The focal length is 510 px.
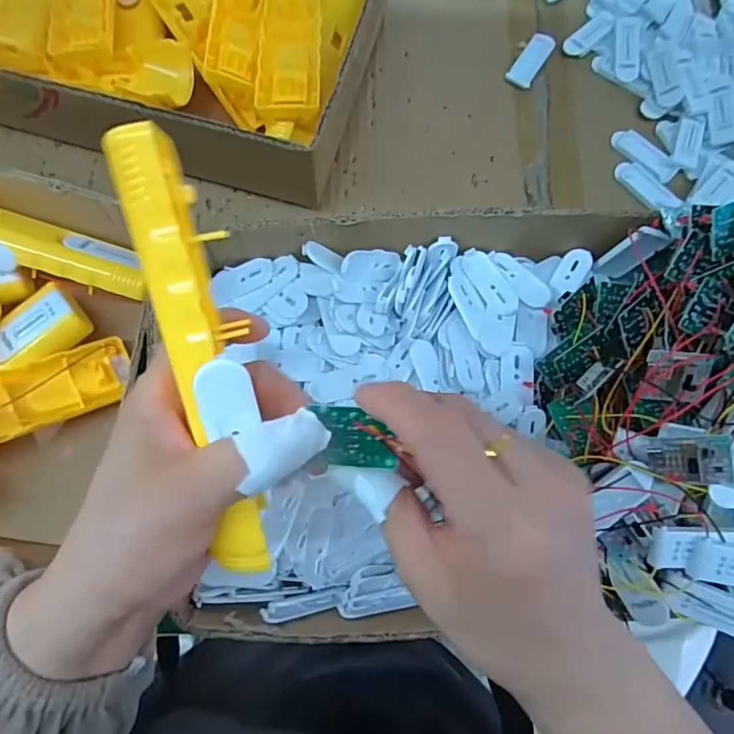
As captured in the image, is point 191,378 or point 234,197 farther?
point 234,197

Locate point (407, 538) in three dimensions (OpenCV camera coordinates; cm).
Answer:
(1.5, 6.4, 19.1)

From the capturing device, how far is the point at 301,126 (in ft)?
1.176

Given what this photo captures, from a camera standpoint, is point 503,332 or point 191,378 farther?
point 503,332

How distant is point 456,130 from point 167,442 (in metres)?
0.362

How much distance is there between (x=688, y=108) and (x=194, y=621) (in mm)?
516

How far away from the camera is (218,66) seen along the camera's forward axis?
13.92 inches

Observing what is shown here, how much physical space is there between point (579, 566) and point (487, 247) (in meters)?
0.232

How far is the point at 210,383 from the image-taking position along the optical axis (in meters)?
0.183

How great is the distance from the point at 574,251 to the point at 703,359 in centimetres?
11.8

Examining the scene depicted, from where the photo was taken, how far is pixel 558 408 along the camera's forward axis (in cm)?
30.2

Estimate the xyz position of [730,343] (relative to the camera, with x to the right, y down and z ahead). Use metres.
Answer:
(0.178, -0.012, 0.250)

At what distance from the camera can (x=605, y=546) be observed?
0.275 metres

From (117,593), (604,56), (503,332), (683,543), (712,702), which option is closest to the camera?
(117,593)

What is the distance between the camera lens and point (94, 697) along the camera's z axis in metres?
0.195

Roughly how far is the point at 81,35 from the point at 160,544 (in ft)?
1.249

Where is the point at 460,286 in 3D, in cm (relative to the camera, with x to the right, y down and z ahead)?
(6.0, -5.2, 33.0)

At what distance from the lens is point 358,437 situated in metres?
0.202

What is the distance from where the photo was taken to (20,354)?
32.6cm

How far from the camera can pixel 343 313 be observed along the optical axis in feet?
1.041

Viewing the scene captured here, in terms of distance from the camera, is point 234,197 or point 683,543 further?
point 234,197

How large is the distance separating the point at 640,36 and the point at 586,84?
2.33 inches

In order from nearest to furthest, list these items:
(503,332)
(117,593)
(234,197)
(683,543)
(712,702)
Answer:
(117,593)
(683,543)
(503,332)
(234,197)
(712,702)
